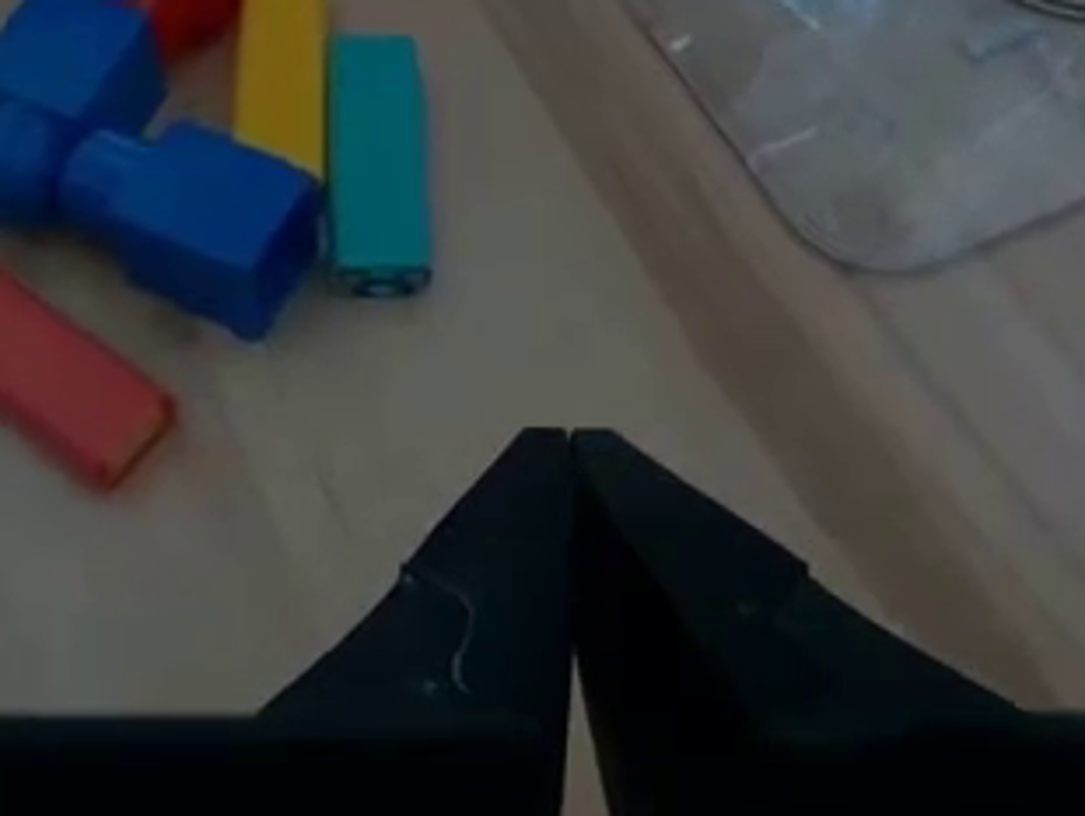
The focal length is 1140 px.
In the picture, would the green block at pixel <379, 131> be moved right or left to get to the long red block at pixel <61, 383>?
left
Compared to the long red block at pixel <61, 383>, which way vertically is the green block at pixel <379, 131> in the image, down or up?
up
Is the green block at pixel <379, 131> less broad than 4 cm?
yes
